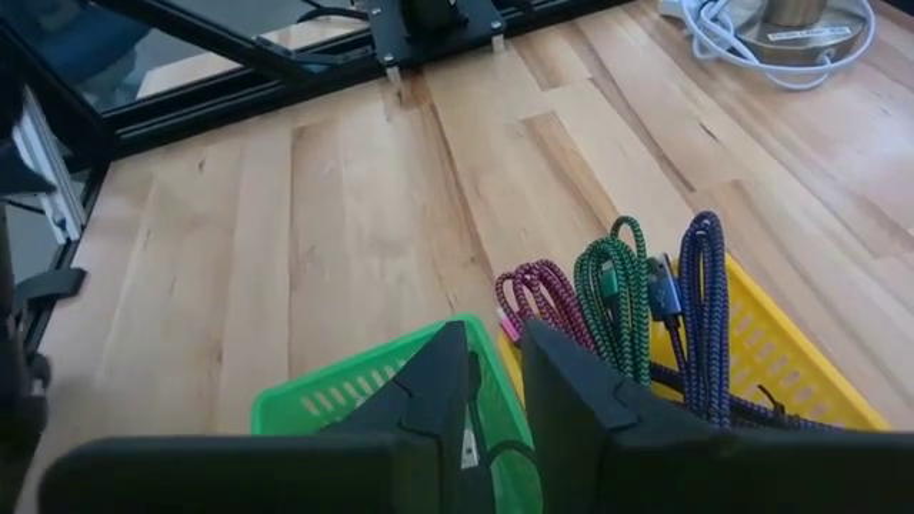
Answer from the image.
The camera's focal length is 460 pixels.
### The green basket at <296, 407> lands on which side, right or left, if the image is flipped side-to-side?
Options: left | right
right

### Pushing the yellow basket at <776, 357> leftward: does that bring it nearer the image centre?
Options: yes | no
yes

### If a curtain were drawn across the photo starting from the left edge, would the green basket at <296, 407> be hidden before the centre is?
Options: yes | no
yes

